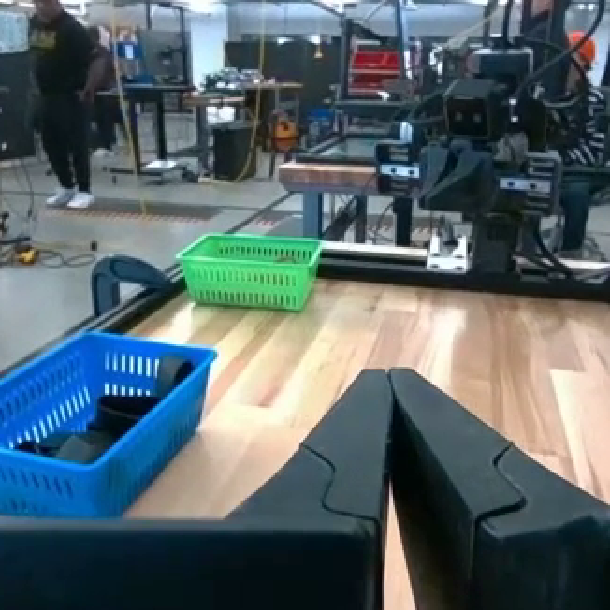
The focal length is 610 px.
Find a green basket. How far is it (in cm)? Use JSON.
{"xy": [247, 270], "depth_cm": 64.1}
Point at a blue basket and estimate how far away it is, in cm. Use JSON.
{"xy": [15, 483], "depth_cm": 31.6}
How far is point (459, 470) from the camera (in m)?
0.068
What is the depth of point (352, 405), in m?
0.087
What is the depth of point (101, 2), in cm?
483.1
